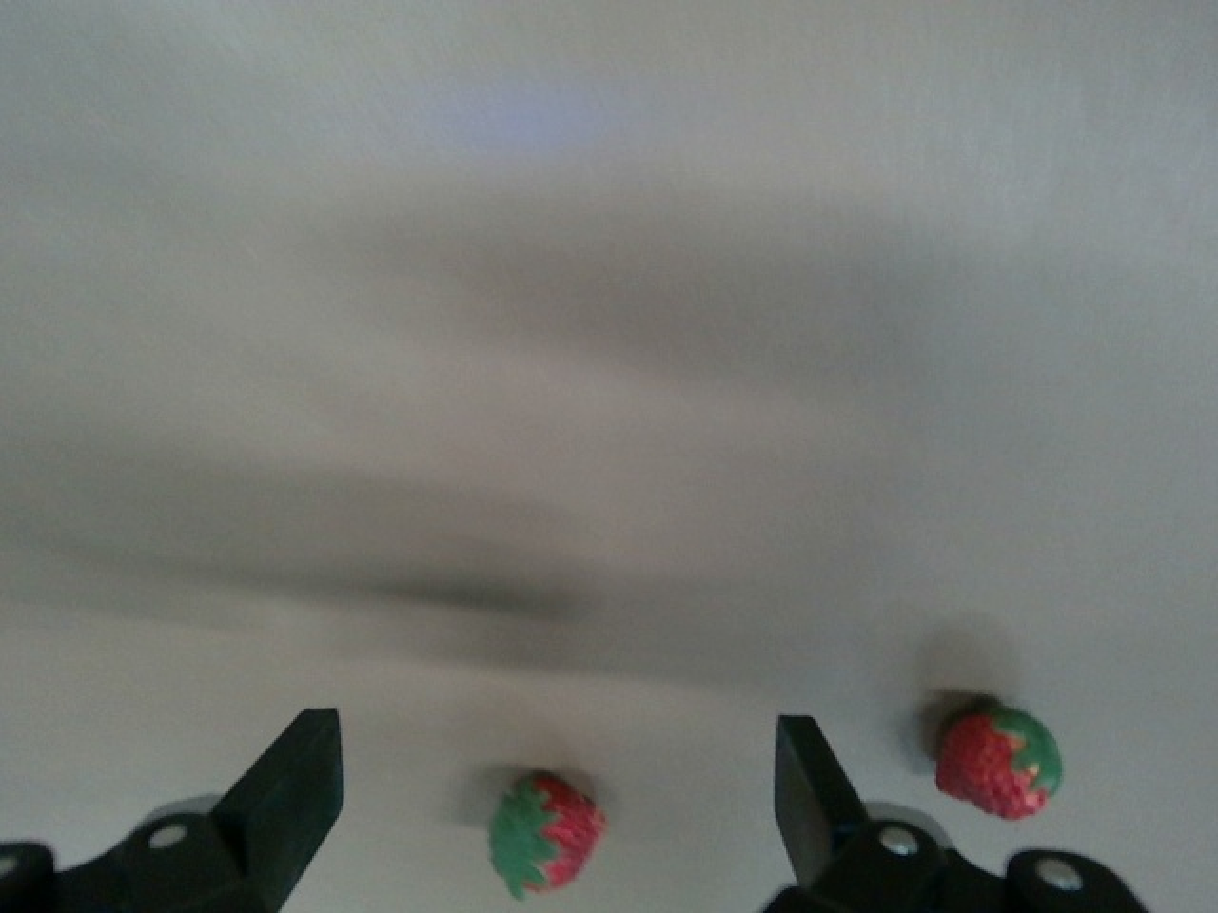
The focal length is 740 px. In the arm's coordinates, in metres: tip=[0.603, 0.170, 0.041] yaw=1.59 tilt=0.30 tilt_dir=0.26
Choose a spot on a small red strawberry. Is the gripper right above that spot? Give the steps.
Small red strawberry: pixel (1000, 759)
Spot straight below the gripper: (560, 608)
Error right in the image ~ 0.128 m
Error up in the image ~ -0.050 m
Image right, in the arm's axes = (cos(yaw), sin(yaw)) = (cos(1.59), sin(1.59)) = (-0.019, 1.000)
Image up, in the arm's axes = (-sin(yaw), cos(yaw)) = (-1.000, -0.019)
Move = error right * image right + error up * image up = 0.128 * (-0.019, 1.000) + (-0.050) * (-1.000, -0.019) = (0.048, 0.129) m
Goal = tip + move = (0.603, 0.170) + (0.048, 0.129) = (0.651, 0.299) m
Distance to move = sqrt(0.048**2 + 0.129**2) = 0.138 m
Lined up (within 0.02 m)? 0.138 >= 0.02, so no
